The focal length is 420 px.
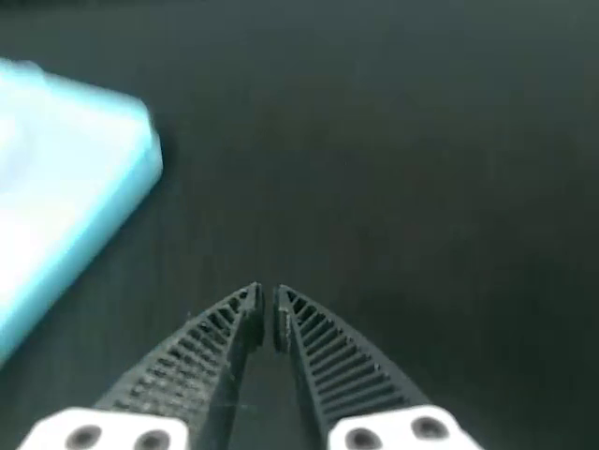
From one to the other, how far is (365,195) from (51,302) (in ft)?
0.557

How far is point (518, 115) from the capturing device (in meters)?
0.251

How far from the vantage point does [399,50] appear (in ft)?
0.912

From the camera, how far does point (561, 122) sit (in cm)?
24.7

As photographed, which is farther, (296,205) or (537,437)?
(296,205)

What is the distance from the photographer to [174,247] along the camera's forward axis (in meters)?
0.222

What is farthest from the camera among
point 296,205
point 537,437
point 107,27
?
point 107,27

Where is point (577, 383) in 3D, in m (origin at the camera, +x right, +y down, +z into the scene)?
(0.120, 0.069, 0.178)

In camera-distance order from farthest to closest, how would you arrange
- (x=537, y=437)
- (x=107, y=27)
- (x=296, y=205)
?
(x=107, y=27) → (x=296, y=205) → (x=537, y=437)

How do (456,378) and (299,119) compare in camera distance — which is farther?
(299,119)

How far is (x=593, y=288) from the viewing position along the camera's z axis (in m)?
0.198

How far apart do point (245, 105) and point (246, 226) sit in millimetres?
87

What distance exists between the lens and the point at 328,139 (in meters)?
0.250

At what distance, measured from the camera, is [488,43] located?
0.926 ft

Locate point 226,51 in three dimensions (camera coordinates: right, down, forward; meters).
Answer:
(-0.047, -0.118, 0.295)

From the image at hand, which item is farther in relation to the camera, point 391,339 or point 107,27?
point 107,27

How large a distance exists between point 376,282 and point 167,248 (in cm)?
10.9

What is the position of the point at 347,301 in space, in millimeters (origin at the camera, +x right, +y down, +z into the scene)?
(26, 38, 202)

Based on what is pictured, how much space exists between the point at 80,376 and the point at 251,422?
81 millimetres

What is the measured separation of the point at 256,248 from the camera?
8.61 inches

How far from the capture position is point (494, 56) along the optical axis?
0.904ft

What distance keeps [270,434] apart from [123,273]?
107 millimetres

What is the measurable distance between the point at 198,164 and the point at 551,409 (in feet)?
0.688
